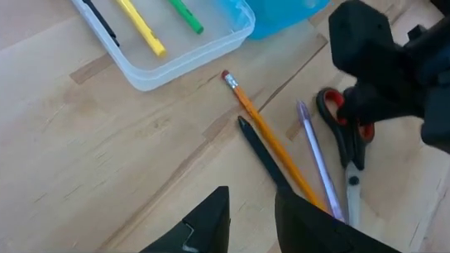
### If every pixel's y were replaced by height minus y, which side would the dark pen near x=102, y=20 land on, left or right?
Left

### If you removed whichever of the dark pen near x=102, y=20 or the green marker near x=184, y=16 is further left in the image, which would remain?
The green marker

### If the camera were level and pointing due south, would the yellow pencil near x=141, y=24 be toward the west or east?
East

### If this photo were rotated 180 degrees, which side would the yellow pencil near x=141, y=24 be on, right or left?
Right

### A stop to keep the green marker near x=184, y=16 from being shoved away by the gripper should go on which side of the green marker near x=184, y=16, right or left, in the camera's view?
Left

